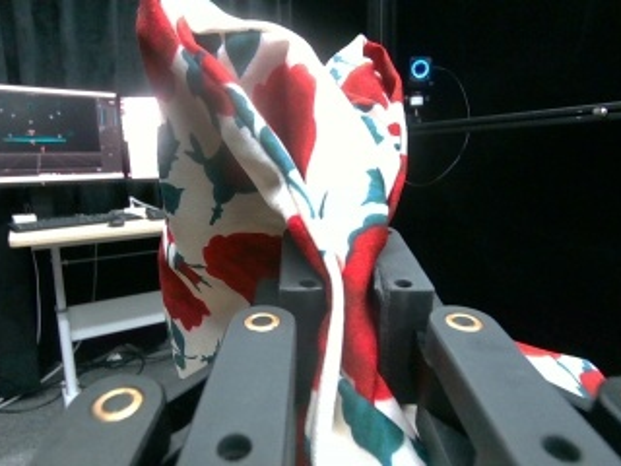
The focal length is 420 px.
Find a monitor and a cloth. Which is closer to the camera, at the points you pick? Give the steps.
Monitor: at (18, 134), depth ≈ 146.5 cm
Cloth: at (301, 121), depth ≈ 10.0 cm
Comparison: 10.0 < 146.5
Answer: cloth
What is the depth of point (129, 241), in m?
1.897
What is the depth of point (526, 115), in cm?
111.2
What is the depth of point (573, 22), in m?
1.038
